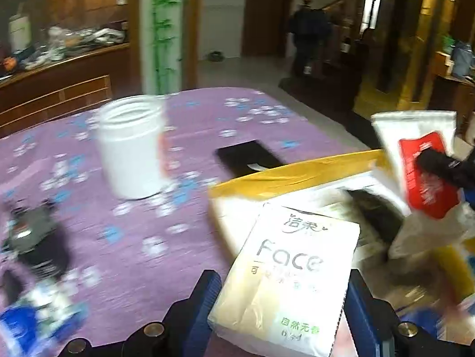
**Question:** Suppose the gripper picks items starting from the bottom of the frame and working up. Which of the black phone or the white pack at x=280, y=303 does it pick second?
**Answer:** The black phone

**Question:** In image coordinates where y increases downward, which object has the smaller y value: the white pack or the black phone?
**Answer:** The black phone

